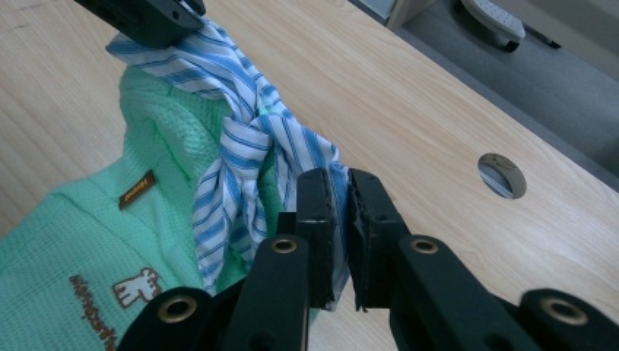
line length the spot at pixel <397, 81> to the mint-green waffle-knit bag at <81, 242> ... 30.2 cm
measured distance the spot at pixel <391, 263> to the spot at pixel <446, 38> ... 156.4 cm
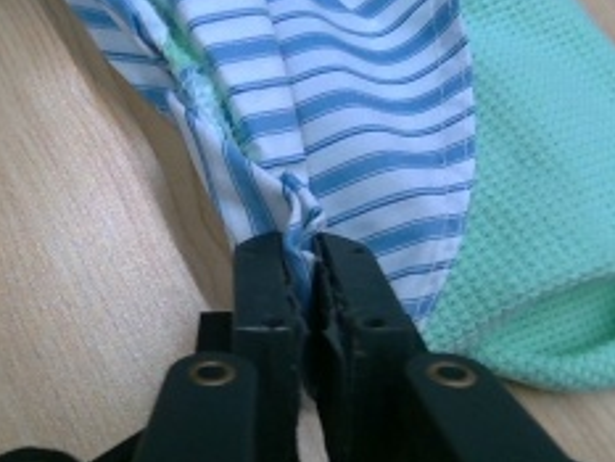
line length the striped cloth at <339, 75> to the spot at pixel <38, 413> ... 9.0 cm
measured distance the green cloth at <600, 207> to the spot at pixel <25, 333> ... 13.8 cm
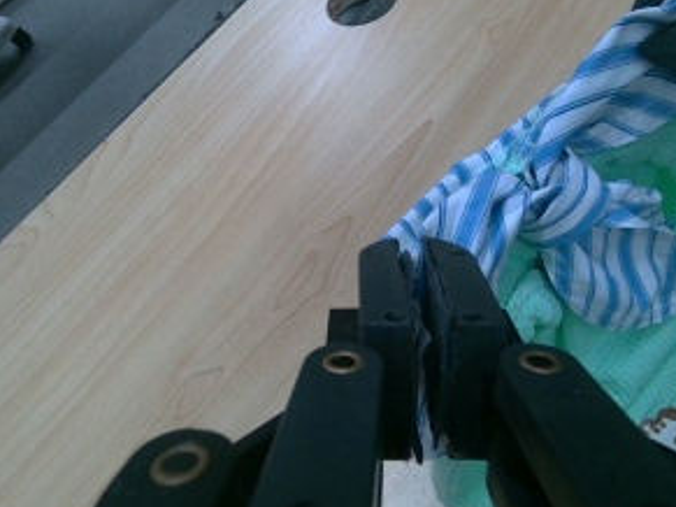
line length the spot at pixel <591, 96> to the spot at pixel <203, 387> ... 20.8 cm
measured distance the spot at pixel <607, 119> to the spot at pixel <616, 252> ... 3.4 cm
